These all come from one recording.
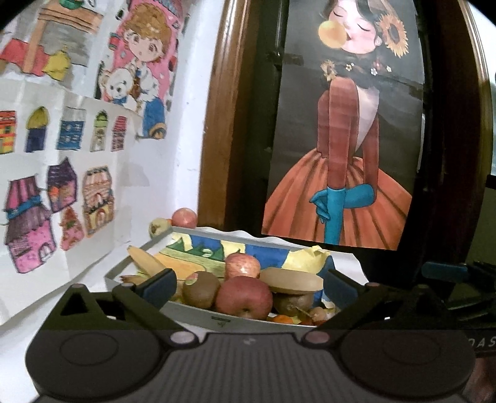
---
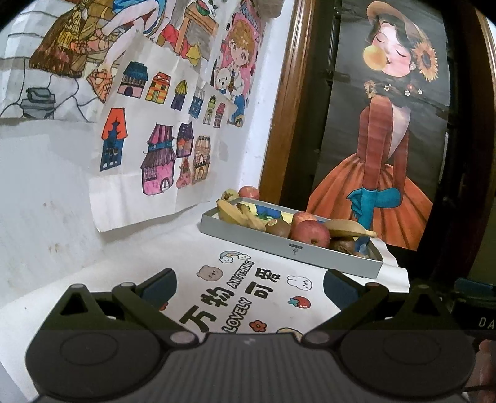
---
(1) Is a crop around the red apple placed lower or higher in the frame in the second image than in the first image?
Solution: higher
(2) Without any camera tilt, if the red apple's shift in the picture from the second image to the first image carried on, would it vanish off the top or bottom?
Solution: bottom
